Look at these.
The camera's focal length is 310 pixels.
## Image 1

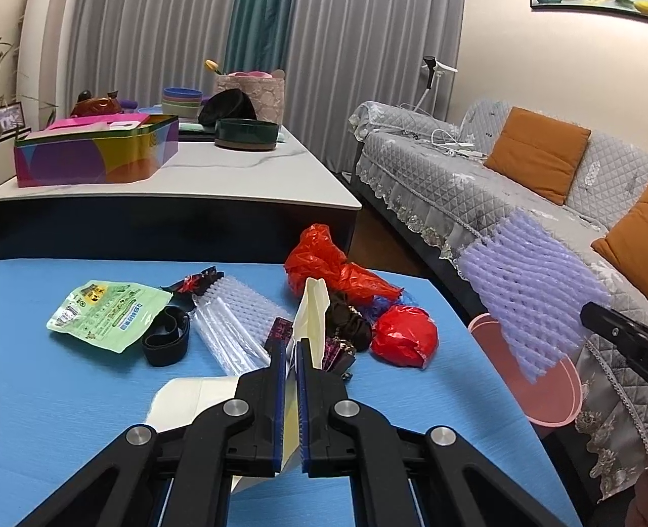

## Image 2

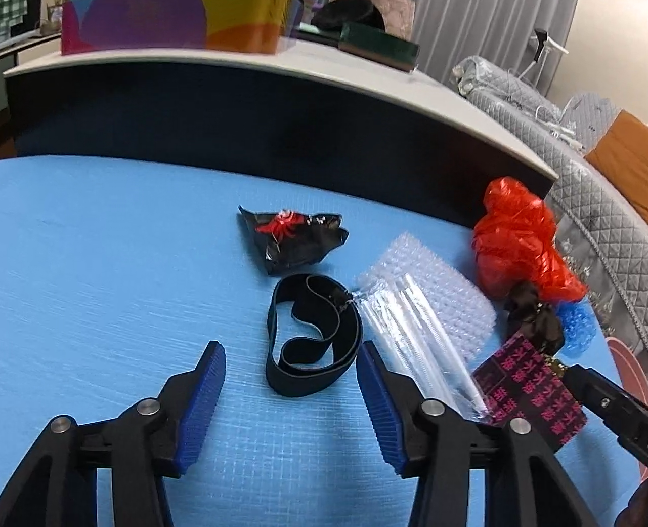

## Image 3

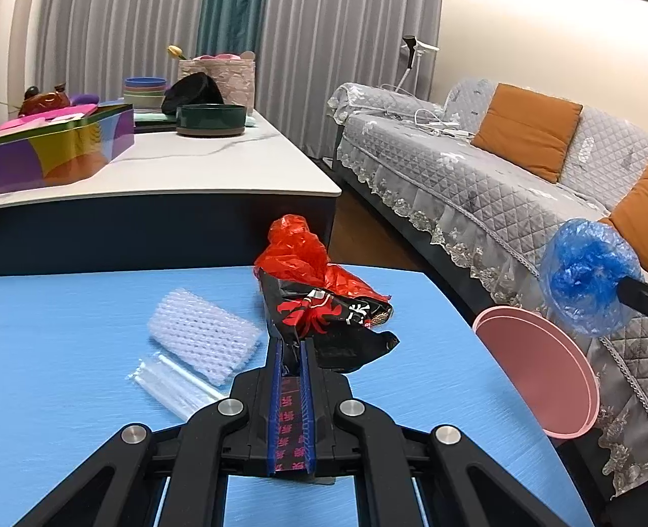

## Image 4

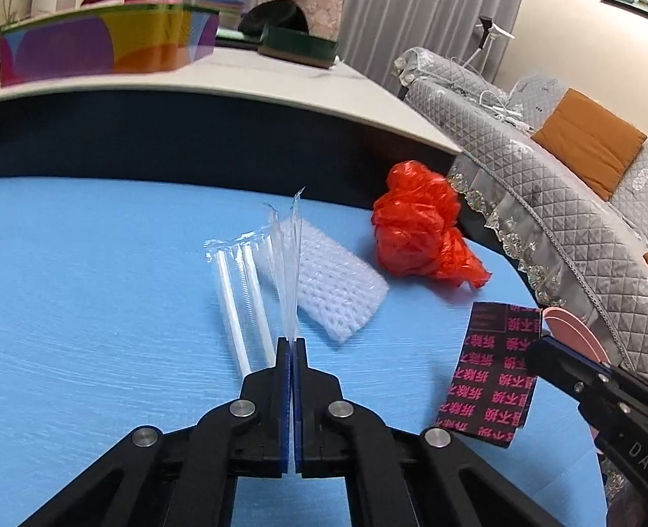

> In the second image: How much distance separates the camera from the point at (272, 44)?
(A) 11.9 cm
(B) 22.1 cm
B
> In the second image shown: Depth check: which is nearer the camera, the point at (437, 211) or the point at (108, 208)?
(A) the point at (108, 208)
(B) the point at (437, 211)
A
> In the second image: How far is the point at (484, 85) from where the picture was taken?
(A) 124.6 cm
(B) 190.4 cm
A
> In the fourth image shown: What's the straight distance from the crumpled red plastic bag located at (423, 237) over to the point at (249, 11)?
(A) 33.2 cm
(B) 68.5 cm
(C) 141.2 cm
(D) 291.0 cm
B
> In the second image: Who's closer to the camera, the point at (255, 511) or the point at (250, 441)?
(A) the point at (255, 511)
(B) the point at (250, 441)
A
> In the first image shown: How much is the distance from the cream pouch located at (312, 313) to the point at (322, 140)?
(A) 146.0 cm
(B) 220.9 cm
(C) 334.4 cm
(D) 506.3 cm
B
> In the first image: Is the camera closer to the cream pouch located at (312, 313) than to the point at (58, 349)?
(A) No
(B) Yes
B
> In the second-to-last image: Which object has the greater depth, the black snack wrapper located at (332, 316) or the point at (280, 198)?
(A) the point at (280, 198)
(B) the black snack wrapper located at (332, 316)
A
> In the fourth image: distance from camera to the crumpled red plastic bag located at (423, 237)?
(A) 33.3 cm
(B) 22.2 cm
B
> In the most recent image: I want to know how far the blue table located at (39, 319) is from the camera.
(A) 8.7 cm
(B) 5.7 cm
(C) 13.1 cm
C
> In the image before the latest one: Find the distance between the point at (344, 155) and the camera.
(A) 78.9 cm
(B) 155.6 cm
B
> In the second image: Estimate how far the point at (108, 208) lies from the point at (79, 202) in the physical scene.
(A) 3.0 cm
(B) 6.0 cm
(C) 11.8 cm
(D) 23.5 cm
A
